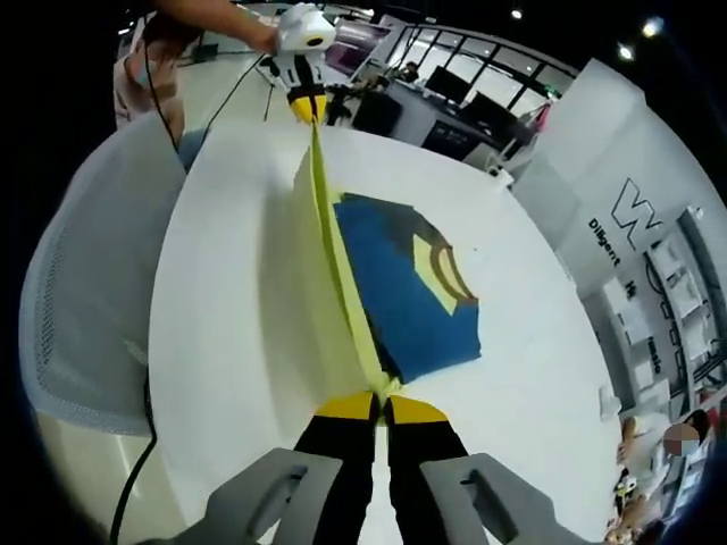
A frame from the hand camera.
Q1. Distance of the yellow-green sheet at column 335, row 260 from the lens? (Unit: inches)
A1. approximately 6.1 inches

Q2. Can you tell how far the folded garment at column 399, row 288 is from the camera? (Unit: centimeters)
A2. approximately 34.9 centimeters

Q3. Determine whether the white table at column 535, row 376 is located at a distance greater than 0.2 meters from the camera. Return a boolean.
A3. true

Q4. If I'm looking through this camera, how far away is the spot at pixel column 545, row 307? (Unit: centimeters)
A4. approximately 52.9 centimeters

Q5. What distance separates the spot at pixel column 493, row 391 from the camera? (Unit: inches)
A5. approximately 12.7 inches

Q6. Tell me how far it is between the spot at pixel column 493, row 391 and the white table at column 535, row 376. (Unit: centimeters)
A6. approximately 14.3 centimeters

